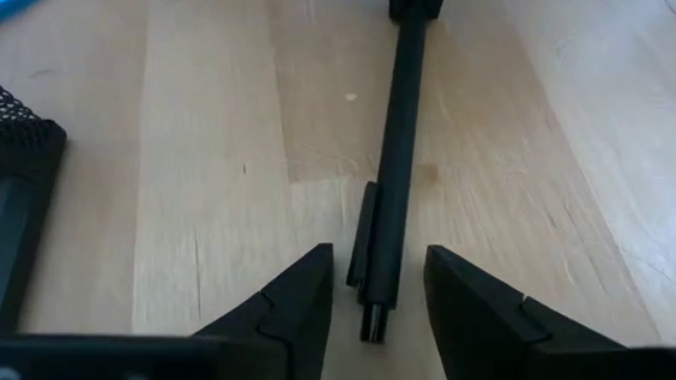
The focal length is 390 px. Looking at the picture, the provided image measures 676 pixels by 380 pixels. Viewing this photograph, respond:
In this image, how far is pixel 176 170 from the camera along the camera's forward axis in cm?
12.0

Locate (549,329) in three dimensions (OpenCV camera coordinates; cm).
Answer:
(3.4, 2.2, 6.1)

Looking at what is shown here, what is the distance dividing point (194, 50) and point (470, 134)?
0.329ft

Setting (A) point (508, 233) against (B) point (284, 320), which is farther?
(A) point (508, 233)

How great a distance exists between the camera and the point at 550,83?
0.134 m

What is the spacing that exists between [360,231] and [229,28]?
0.094 m

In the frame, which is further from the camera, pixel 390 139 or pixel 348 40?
pixel 348 40

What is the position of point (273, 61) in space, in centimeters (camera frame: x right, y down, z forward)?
(-2.3, -4.5, 13.8)

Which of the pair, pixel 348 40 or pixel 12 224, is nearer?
pixel 12 224

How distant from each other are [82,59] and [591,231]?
177mm

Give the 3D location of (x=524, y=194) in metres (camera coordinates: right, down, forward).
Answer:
(0.056, 0.001, 0.116)

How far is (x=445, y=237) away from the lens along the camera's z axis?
11.0 cm

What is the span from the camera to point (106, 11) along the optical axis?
148 mm

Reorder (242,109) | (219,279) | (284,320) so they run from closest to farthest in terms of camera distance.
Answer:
(284,320)
(219,279)
(242,109)

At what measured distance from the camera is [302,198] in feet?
0.378

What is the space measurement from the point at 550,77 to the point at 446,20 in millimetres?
43

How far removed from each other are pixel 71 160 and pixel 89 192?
1.4 centimetres

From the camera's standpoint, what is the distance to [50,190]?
0.117 m

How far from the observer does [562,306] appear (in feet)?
0.335

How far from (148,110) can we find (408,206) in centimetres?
9.1

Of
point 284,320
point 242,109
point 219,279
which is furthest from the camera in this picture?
point 242,109

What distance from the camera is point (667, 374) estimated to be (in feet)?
0.113

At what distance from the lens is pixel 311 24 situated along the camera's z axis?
14.5cm
